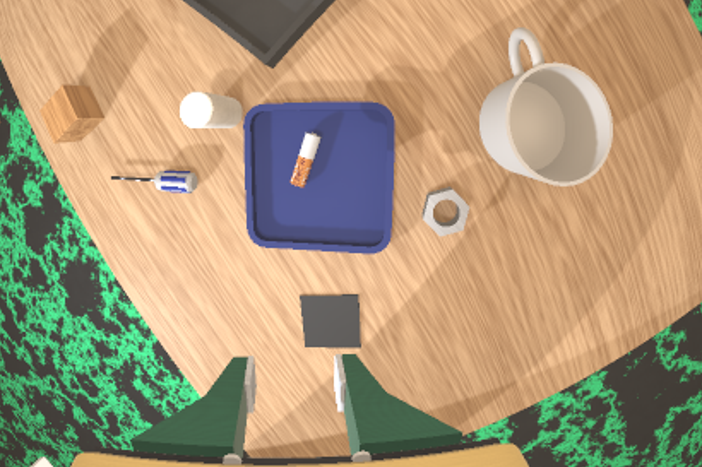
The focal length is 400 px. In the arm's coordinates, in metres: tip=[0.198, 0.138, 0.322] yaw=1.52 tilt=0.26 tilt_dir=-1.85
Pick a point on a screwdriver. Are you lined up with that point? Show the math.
Screwdriver: pixel (170, 180)
Where the gripper would land: (357, 227)
Error right in the image ≈ -0.188 m
Error up in the image ≈ 0.047 m
Image right, in the arm's axes = (cos(yaw), sin(yaw)) = (cos(1.52), sin(1.52)) = (0.051, 0.999)
Image up, in the arm's axes = (-sin(yaw), cos(yaw)) = (-0.999, 0.051)
Move = error right · image right + error up · image up = -0.188 · (0.051, 0.999) + 0.047 · (-0.999, 0.051) = (-0.057, -0.185) m
Goal = tip + move = (0.198, 0.138) + (-0.057, -0.185) = (0.141, -0.047) m
Distance to move = √((-0.057)² + (-0.185)²) = 0.194 m
Lined up (within 0.02 m)? 0.194 ≥ 0.02, so no
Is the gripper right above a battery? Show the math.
Battery: pixel (305, 159)
Where the gripper would land: (357, 227)
Error right in the image ≈ -0.047 m
Error up in the image ≈ 0.064 m
Image right, in the arm's axes = (cos(yaw), sin(yaw)) = (cos(1.52), sin(1.52)) = (0.051, 0.999)
Image up, in the arm's axes = (-sin(yaw), cos(yaw)) = (-0.999, 0.051)
Move = error right · image right + error up · image up = -0.047 · (0.051, 0.999) + 0.064 · (-0.999, 0.051) = (-0.066, -0.044) m
Goal = tip + move = (0.198, 0.138) + (-0.066, -0.044) = (0.132, 0.094) m
Distance to move = √((-0.066)² + (-0.044)²) = 0.079 m
Lined up (within 0.02 m)? 0.079 ≥ 0.02, so no
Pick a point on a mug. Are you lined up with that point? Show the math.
Mug: pixel (547, 118)
Where the gripper would land: (357, 227)
Error right in the image ≈ 0.178 m
Error up in the image ≈ 0.115 m
Image right, in the arm's axes = (cos(yaw), sin(yaw)) = (cos(1.52), sin(1.52)) = (0.051, 0.999)
Image up, in the arm's axes = (-sin(yaw), cos(yaw)) = (-0.999, 0.051)
Move = error right · image right + error up · image up = 0.178 · (0.051, 0.999) + 0.115 · (-0.999, 0.051) = (-0.106, 0.184) m
Goal = tip + move = (0.198, 0.138) + (-0.106, 0.184) = (0.092, 0.322) m
Distance to move = √((-0.106)² + 0.184²) = 0.212 m
Lined up (within 0.02 m)? 0.212 ≥ 0.02, so no
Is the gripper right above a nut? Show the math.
Nut: pixel (454, 221)
Where the gripper would land: (357, 227)
Error right in the image ≈ 0.091 m
Error up in the image ≈ 0.013 m
Image right, in the arm's axes = (cos(yaw), sin(yaw)) = (cos(1.52), sin(1.52)) = (0.051, 0.999)
Image up, in the arm's axes = (-sin(yaw), cos(yaw)) = (-0.999, 0.051)
Move = error right · image right + error up · image up = 0.091 · (0.051, 0.999) + 0.013 · (-0.999, 0.051) = (-0.008, 0.092) m
Goal = tip + move = (0.198, 0.138) + (-0.008, 0.092) = (0.190, 0.230) m
Distance to move = √((-0.008)² + 0.092²) = 0.092 m
Lined up (within 0.02 m)? 0.092 ≥ 0.02, so no
